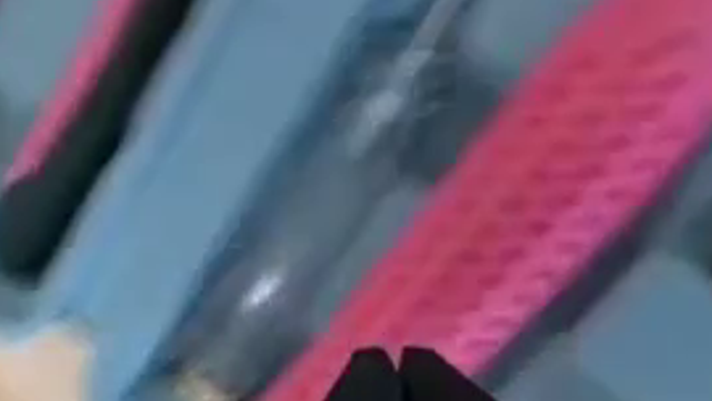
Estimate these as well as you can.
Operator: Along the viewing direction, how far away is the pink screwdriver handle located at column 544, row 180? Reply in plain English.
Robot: Around 12.4 cm.
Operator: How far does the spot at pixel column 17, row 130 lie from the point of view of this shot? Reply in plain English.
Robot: I'd say 16.1 cm.
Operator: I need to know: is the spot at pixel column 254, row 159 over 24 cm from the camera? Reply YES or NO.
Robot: NO
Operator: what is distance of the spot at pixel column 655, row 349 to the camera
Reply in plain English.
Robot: The depth is 13.1 cm.
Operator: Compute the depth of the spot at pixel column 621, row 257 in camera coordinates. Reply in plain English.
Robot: Roughly 13.3 cm from the viewpoint.
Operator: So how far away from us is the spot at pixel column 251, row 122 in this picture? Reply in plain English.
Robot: 13.7 cm or so.
